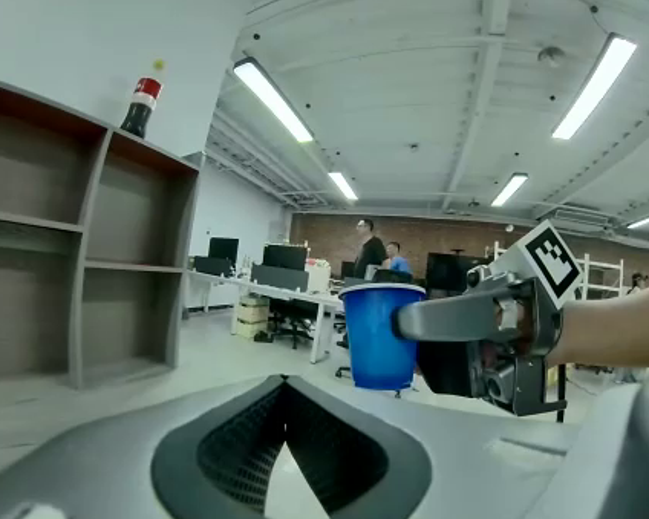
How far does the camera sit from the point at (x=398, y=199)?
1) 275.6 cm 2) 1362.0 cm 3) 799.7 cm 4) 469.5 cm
4) 469.5 cm
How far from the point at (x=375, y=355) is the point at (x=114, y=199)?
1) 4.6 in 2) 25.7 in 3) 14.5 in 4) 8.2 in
2) 25.7 in
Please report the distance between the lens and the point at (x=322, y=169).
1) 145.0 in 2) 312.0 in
1) 145.0 in
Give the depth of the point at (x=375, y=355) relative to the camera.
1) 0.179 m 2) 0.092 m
1) 0.179 m
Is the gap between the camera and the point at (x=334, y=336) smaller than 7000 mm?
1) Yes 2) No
1) Yes
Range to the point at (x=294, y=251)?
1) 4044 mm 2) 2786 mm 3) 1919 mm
2) 2786 mm
